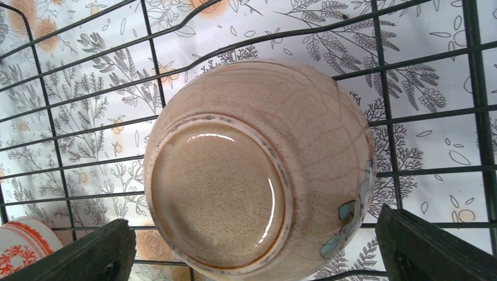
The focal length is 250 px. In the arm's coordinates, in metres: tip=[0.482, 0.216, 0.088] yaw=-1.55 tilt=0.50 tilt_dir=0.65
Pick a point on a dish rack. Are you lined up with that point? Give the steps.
Dish rack: at (480, 109)
Going straight down, the gripper lands at: (291, 188)
Offset right in the image: about 0.098 m
Offset up in the image: about 0.047 m
Image right, in the arm's axes = (cos(yaw), sin(yaw)) = (cos(-1.55), sin(-1.55)) = (0.021, -1.000)
Image up, in the arm's axes = (-sin(yaw), cos(yaw)) = (1.000, 0.021)
Move = offset right * image right + offset up * image up = 0.098 * (0.021, -1.000) + 0.047 * (1.000, 0.021) = (0.049, -0.097) m
Target = tip + move = (0.482, 0.216) + (0.049, -0.097) = (0.531, 0.119) m
Length of the move = sqrt(0.049^2 + (-0.097)^2) = 0.109 m
Lined up (within 0.02 m)? 0.109 >= 0.02, so no
